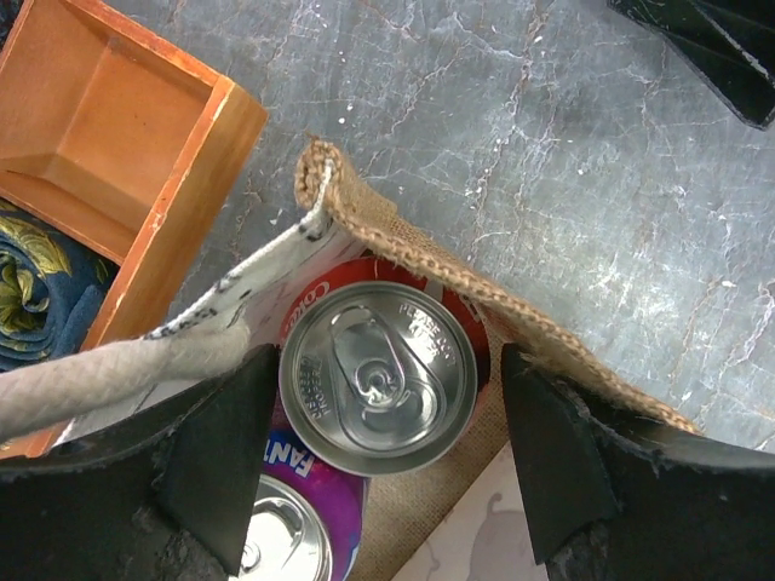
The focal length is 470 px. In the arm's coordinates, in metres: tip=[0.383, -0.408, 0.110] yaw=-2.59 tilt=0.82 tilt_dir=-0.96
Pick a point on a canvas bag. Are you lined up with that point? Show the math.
Canvas bag: at (348, 220)
Where the gripper would land if lowered straight down: (387, 350)
Offset right in the image ≈ -0.002 m
Offset up in the image ≈ 0.035 m
Image right, in the arm's axes = (cos(yaw), sin(yaw)) = (cos(-2.59), sin(-2.59)) = (-0.852, -0.524)
Image up, in the arm's axes = (-sin(yaw), cos(yaw)) = (0.524, -0.852)
Move = offset right · image right + offset up · image up = -0.002 · (-0.852, -0.524) + 0.035 · (0.524, -0.852) = (0.020, -0.029) m
Target = tip + move = (0.383, -0.408) + (0.020, -0.029) = (0.403, -0.437) m
Length of the move = √(0.020² + (-0.029)²) = 0.035 m
Lined up (within 0.02 m)? 0.035 ≥ 0.02, so no
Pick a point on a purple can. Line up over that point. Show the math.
Purple can: at (305, 527)
Where the gripper would land if lowered straight down: (387, 350)
Offset right in the image ≈ -0.022 m
Offset up in the image ≈ -0.047 m
Image right, in the arm's axes = (cos(yaw), sin(yaw)) = (cos(-2.59), sin(-2.59)) = (-0.852, -0.524)
Image up, in the arm's axes = (-sin(yaw), cos(yaw)) = (0.524, -0.852)
Move = offset right · image right + offset up · image up = -0.022 · (-0.852, -0.524) + (-0.047) · (0.524, -0.852) = (-0.006, 0.052) m
Target = tip + move = (0.383, -0.408) + (-0.006, 0.052) = (0.377, -0.356) m
Length of the move = √((-0.006)² + 0.052²) = 0.052 m
Lined up already (within 0.02 m)? 0.052 ≥ 0.02, so no
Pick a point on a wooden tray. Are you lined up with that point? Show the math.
Wooden tray: at (127, 139)
Where the gripper would land if lowered straight down: (387, 350)
Offset right in the image ≈ -0.136 m
Offset up in the image ≈ 0.090 m
Image right, in the arm's axes = (cos(yaw), sin(yaw)) = (cos(-2.59), sin(-2.59)) = (-0.852, -0.524)
Image up, in the arm's axes = (-sin(yaw), cos(yaw)) = (0.524, -0.852)
Move = offset right · image right + offset up · image up = -0.136 · (-0.852, -0.524) + 0.090 · (0.524, -0.852) = (0.163, -0.005) m
Target = tip + move = (0.383, -0.408) + (0.163, -0.005) = (0.546, -0.413) m
Length of the move = √(0.163² + (-0.005)²) = 0.163 m
Lined up (within 0.02 m)? 0.163 ≥ 0.02, so no
